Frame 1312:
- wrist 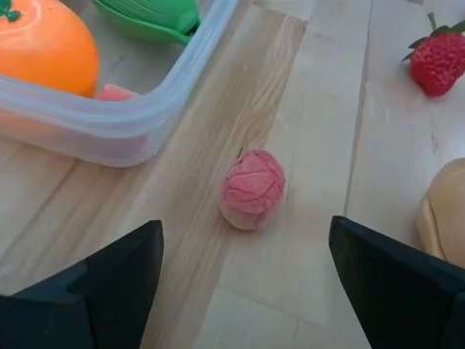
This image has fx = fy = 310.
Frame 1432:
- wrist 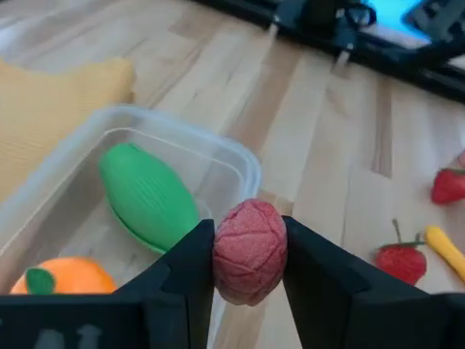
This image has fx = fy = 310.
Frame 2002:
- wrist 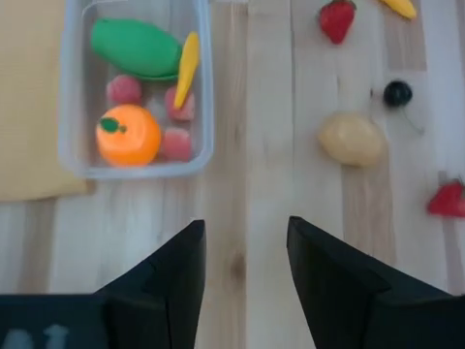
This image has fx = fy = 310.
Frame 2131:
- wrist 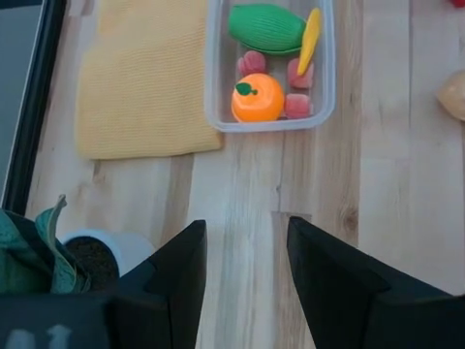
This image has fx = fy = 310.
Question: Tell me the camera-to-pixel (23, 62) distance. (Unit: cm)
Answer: 159.7 centimetres

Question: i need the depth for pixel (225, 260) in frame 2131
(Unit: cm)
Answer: 32.7 centimetres

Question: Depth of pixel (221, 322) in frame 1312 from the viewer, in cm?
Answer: 11.0 centimetres

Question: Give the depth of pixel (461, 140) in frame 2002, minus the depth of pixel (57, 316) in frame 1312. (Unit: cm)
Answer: 25.9 centimetres

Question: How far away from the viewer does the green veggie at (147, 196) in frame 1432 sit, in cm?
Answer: 19.0 centimetres

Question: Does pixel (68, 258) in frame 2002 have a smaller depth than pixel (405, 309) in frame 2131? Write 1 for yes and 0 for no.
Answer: 0

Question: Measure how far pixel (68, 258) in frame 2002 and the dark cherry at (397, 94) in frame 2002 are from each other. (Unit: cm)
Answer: 33.3 centimetres

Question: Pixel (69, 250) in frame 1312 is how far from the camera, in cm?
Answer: 11.5 centimetres

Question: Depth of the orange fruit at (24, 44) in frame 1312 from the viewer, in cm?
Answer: 10.5 centimetres

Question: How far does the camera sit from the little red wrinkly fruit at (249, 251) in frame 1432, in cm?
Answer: 8.8 centimetres

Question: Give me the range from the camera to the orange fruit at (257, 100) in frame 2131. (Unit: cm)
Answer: 30.3 centimetres

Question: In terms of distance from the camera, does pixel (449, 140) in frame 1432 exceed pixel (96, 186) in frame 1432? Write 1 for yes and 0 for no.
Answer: 1

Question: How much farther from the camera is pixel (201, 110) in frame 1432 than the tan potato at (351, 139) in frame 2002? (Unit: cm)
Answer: 5.2 centimetres

